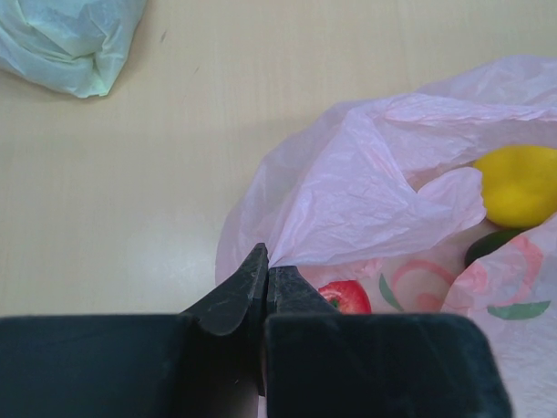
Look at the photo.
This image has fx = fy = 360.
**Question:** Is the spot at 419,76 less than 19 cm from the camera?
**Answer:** No

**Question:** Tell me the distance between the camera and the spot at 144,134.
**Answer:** Around 35.2 cm

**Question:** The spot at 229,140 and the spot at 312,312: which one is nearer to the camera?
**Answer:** The spot at 312,312

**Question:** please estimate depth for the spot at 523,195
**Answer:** Around 27.4 cm

